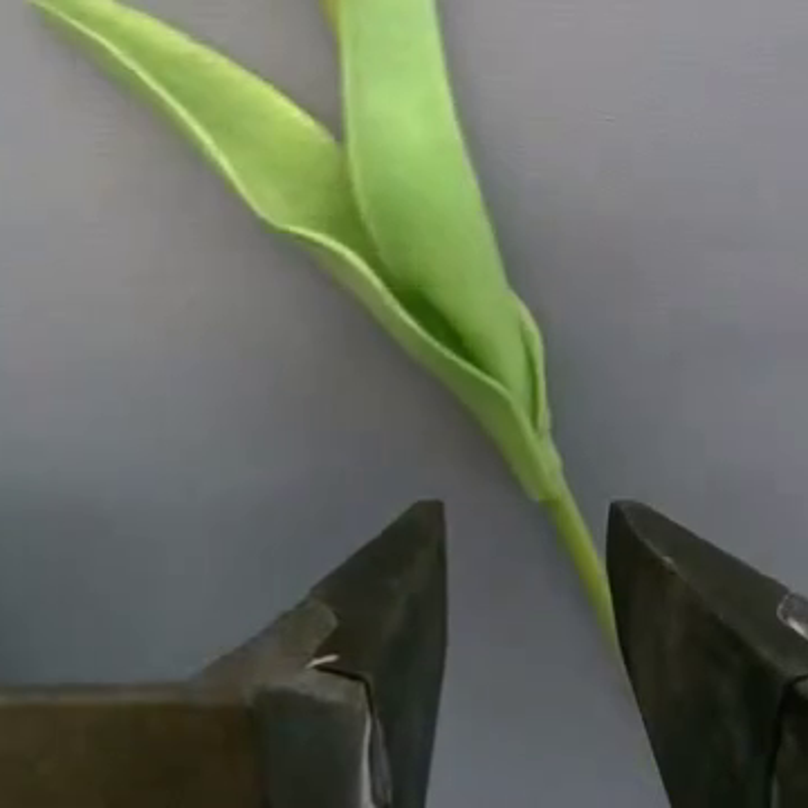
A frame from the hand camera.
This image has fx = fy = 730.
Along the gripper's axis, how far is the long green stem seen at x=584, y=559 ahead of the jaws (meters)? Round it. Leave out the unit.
0.02
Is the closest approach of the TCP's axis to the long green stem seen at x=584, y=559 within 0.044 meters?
yes
